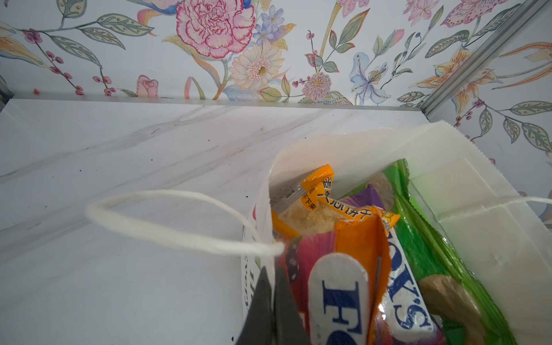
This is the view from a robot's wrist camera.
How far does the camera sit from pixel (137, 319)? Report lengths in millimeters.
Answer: 260 mm.
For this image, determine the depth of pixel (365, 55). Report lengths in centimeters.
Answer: 53.9 cm.
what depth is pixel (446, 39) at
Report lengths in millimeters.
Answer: 544 mm.
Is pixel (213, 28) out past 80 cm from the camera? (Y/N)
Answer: N.
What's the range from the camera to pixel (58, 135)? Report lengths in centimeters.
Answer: 37.0 cm.
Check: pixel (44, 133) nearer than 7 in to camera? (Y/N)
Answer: N.
